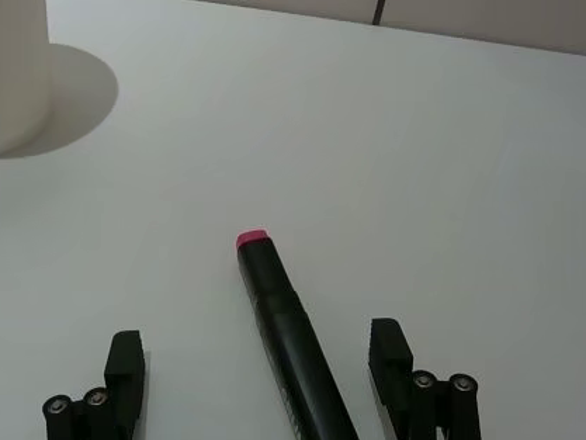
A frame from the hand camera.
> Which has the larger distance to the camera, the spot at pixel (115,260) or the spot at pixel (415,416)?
The spot at pixel (115,260) is farther.
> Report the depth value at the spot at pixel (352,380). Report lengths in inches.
Roughly 7.9 in.
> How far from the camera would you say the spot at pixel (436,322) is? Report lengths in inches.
Maybe 8.6 in.
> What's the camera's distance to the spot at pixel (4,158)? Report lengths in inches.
That's 9.8 in.
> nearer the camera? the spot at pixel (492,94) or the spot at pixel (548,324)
The spot at pixel (548,324) is in front.
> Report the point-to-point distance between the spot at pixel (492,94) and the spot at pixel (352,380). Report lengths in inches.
Just about 7.3 in.
